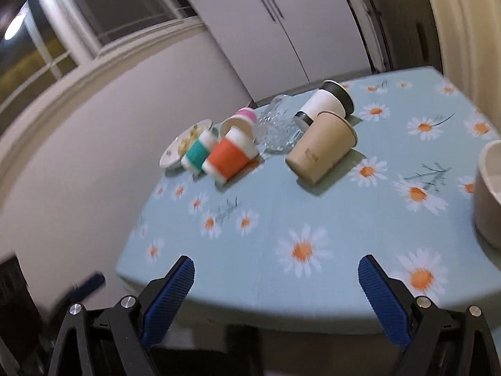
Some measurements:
Question: Grasp planning: width of the paper cup at (235, 149)?
Answer: Around 6.3 cm across.

Question: Can you estimate how long the paper cup at (235, 149) is?
Answer: Roughly 9.4 cm at its longest.

Question: How far from the camera would you say the paper cup at (235, 149) is?
Answer: 35.2 cm, roughly.

